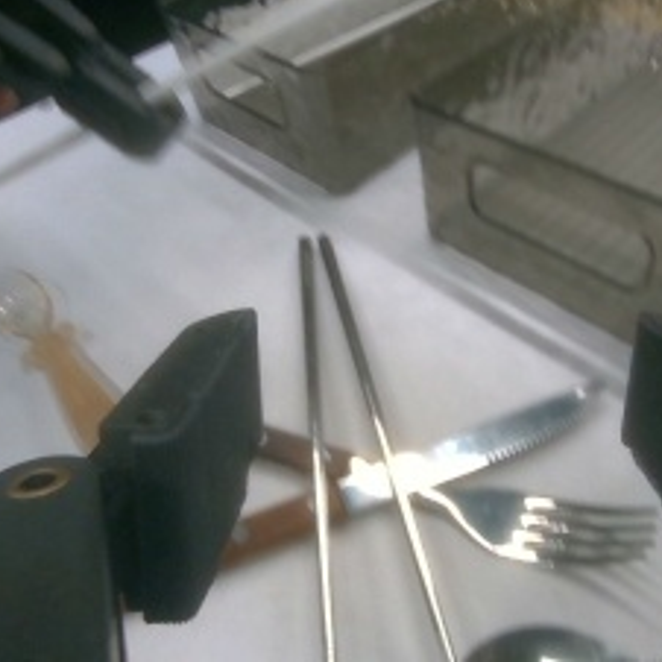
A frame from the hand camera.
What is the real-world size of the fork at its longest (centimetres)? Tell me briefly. Probably 6.7 cm.
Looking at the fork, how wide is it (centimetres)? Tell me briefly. It's about 2.2 cm across.
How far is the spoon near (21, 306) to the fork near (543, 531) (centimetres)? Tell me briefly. Roughly 27.1 cm.
